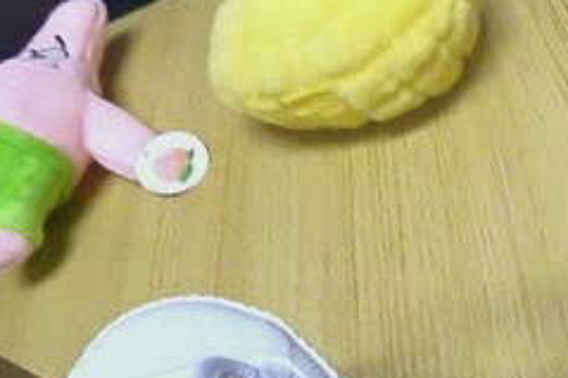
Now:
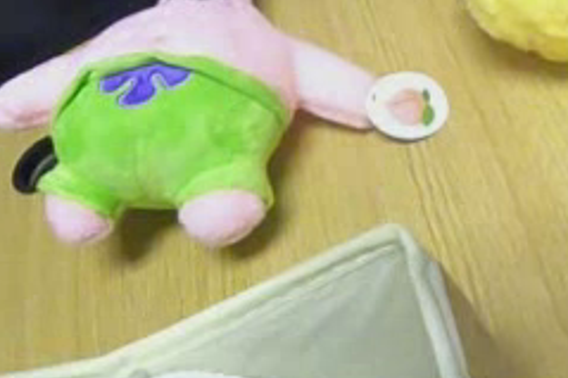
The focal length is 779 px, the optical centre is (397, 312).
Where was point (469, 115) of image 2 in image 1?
[218, 174]
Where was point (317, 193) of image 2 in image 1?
[93, 234]
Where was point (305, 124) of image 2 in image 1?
[99, 173]
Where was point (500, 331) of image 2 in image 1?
hidden
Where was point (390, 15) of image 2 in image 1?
[207, 73]
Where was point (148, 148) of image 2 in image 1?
out of view
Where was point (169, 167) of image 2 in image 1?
out of view
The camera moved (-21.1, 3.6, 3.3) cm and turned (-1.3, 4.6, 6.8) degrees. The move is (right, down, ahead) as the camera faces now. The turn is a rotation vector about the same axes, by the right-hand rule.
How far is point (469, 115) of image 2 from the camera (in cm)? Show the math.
Match in image 1: (218, 174)
Lens distortion: too large to triangulate
Estimated depth ≈ 44.9 cm
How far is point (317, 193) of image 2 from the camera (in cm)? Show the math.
Match in image 1: (93, 234)
Lens distortion: too large to triangulate
Estimated depth ≈ 46.1 cm
